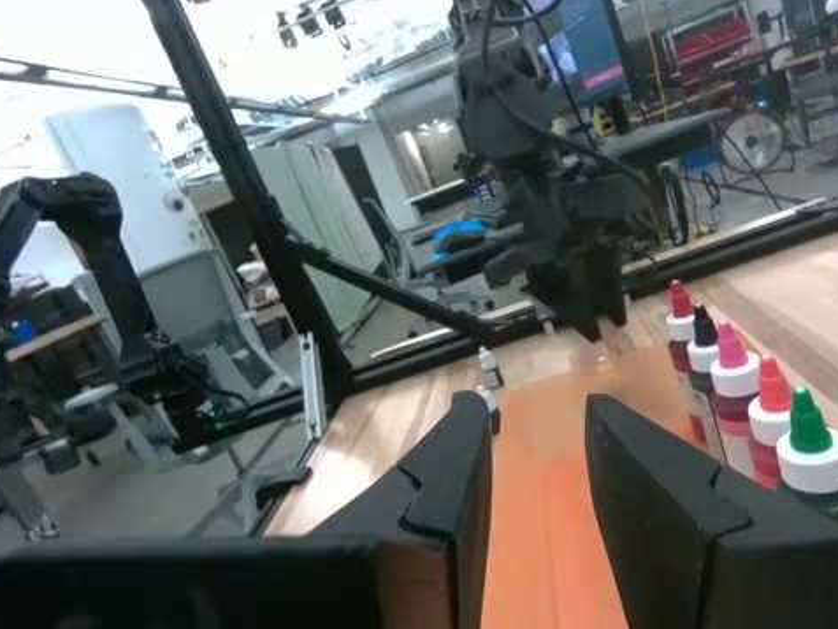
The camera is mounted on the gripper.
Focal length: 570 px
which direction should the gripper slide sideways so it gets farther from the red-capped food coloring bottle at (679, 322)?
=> Left.
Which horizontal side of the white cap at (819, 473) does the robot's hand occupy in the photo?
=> Left.
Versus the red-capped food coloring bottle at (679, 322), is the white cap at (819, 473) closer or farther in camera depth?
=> Closer.
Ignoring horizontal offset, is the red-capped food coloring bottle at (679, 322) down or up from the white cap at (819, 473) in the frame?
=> Up.
